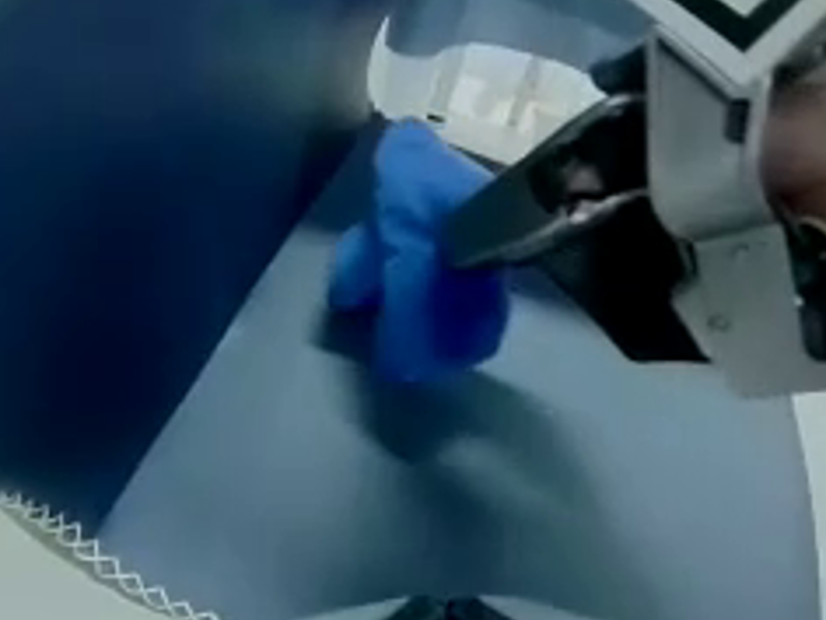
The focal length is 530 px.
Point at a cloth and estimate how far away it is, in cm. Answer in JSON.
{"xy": [446, 320], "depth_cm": 23.2}
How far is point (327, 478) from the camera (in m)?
0.230
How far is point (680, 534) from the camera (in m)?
0.257
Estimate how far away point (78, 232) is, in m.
0.142
